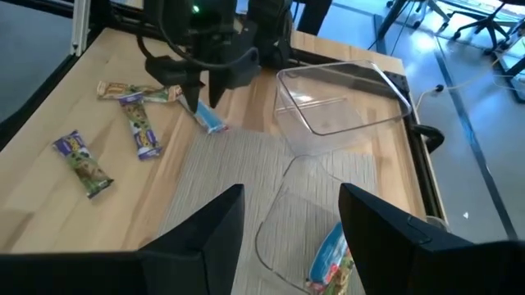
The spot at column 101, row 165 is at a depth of 42.3 centimeters.
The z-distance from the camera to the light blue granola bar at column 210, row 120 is 49.7 centimeters.
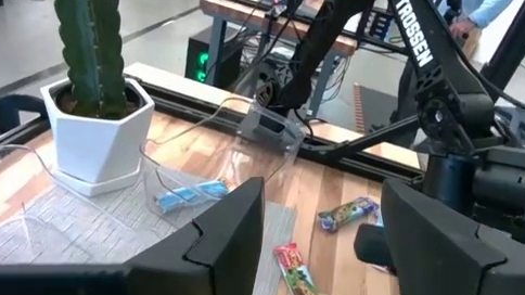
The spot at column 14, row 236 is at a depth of 47.7 centimeters.
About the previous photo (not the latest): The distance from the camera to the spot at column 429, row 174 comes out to 54.4 centimeters.
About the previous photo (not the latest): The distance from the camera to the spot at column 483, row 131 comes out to 209.6 centimeters.
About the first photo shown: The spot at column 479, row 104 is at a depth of 229.8 centimeters.
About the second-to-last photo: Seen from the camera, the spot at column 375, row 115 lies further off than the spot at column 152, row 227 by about 24.1 centimeters.
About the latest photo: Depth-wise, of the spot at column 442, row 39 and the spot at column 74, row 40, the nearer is the spot at column 442, row 39.
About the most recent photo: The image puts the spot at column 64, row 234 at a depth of 49.5 centimeters.
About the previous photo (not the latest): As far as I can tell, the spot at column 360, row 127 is 45.3 centimeters from the camera.
